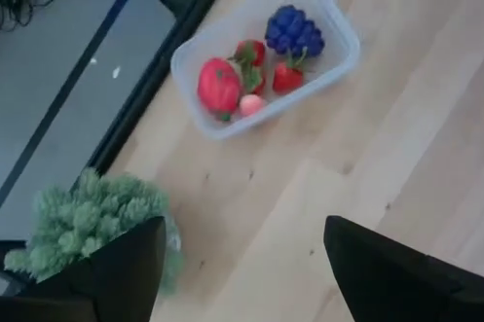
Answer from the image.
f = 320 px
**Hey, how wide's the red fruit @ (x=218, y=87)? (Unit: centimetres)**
It's about 4.5 cm across.

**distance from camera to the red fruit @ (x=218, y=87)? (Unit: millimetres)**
Around 329 mm.

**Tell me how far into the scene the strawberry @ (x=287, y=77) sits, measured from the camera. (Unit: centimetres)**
About 32.5 cm from the camera.

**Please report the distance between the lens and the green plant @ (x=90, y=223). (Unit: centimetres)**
24.9 cm from the camera.

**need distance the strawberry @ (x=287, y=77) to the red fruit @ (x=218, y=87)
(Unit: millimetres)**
Best guess: 72 mm.

